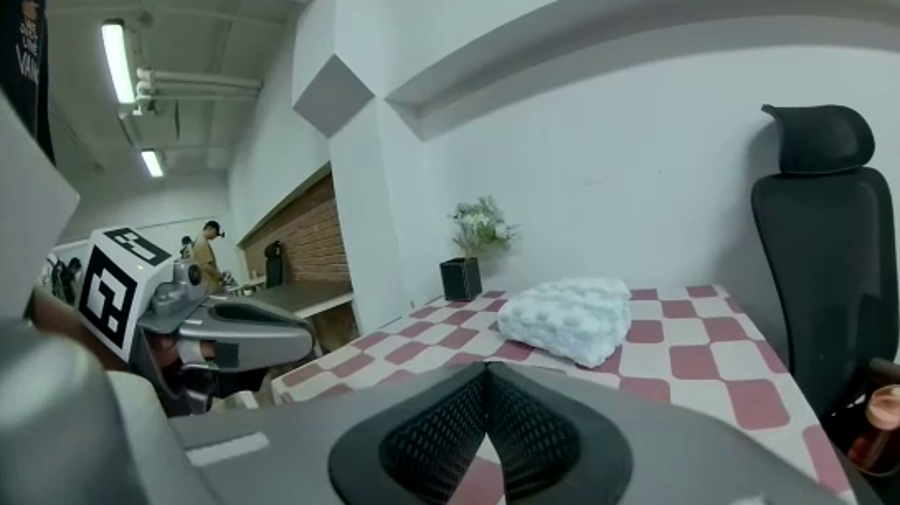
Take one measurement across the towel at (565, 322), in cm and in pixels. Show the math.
Physical size: about 22.3 cm
Endpoints: (497, 322), (630, 322)
Size in pixels = 630 - 497 = 133 px
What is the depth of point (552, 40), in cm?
59.7
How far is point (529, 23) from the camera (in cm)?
52.5
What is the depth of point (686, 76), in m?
0.455
